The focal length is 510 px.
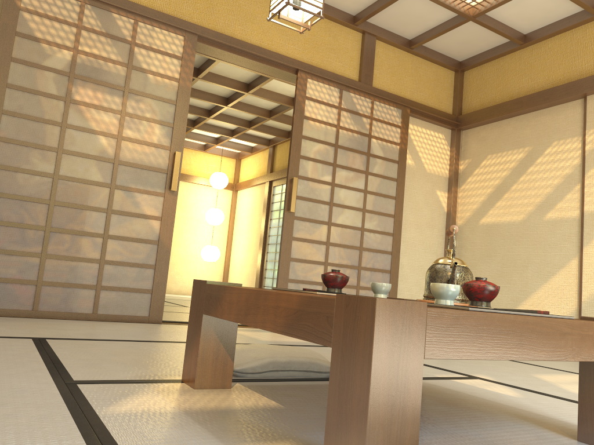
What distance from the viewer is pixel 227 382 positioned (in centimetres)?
171

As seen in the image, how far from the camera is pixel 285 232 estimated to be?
4369 mm

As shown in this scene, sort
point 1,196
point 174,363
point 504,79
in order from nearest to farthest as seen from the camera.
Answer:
point 174,363 < point 1,196 < point 504,79

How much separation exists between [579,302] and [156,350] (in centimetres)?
349

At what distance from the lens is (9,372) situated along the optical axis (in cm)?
164

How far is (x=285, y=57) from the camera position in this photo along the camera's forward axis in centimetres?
452

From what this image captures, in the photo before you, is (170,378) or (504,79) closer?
(170,378)

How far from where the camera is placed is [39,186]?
343 centimetres

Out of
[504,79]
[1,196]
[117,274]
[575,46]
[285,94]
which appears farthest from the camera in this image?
[285,94]

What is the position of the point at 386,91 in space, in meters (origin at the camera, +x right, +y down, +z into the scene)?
(0.89, -1.30, 5.10)

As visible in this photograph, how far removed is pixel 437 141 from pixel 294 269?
229 cm

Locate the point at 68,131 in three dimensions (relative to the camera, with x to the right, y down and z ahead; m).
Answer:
(-1.57, -0.63, 3.55)

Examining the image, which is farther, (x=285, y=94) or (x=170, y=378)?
(x=285, y=94)

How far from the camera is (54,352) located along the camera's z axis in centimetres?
211

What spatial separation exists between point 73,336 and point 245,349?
41.4 inches

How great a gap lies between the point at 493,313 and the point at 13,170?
3243 mm

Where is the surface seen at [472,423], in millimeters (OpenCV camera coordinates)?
(526, 604, 1541)

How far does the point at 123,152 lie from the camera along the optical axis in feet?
12.2

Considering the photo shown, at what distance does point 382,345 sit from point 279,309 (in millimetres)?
363

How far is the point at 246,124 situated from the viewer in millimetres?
8541

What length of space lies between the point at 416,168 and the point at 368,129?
0.78 m

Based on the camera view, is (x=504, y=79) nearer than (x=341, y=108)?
No

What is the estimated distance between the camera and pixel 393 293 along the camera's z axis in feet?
16.2
